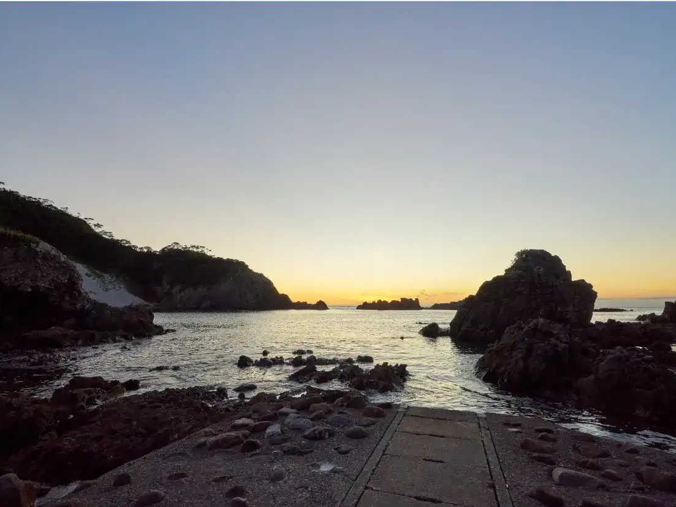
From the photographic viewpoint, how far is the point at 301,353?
2857 centimetres

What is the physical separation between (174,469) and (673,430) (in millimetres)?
14732

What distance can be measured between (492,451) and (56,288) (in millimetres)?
40426

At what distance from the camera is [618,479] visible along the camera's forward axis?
658 cm

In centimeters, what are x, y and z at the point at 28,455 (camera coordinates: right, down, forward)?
(-734, 479, 878)

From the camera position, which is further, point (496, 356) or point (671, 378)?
point (496, 356)

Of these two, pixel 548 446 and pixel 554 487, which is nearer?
pixel 554 487

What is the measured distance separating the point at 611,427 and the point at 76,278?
143 feet

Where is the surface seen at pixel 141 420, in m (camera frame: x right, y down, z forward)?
(-5.81, 4.92, 11.01)

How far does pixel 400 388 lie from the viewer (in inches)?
658

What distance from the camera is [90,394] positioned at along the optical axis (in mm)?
14520

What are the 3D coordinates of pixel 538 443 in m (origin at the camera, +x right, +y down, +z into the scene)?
(4.17, 3.97, 7.98)

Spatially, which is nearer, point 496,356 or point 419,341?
point 496,356

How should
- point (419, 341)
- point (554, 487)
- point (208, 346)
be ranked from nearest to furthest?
point (554, 487) → point (208, 346) → point (419, 341)

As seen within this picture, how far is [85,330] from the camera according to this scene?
37.5 meters

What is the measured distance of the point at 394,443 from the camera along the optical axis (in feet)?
25.5

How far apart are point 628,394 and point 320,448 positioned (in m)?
12.6

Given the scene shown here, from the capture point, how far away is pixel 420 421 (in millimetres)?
9329

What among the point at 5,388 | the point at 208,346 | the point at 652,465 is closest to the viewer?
the point at 652,465

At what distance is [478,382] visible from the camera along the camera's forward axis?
19.1 meters

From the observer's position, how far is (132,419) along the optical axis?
11178 mm

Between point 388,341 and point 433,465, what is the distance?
36695 millimetres

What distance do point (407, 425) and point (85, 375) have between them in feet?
63.4
